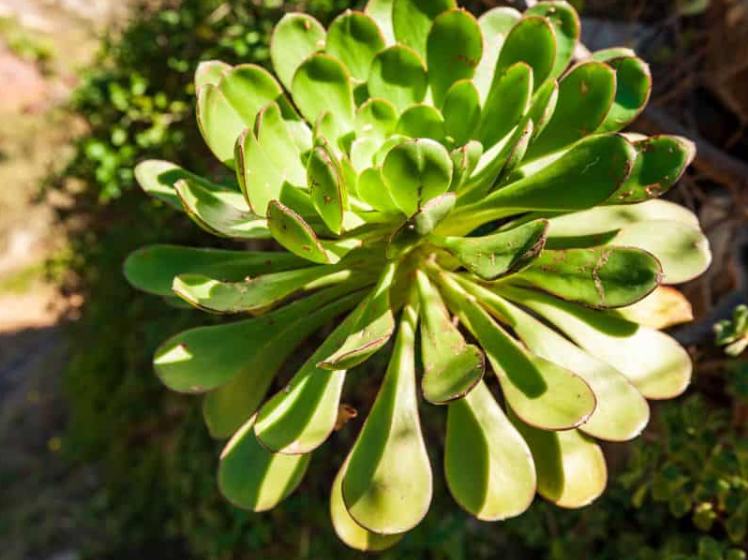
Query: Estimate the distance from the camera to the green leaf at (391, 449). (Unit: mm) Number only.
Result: 286
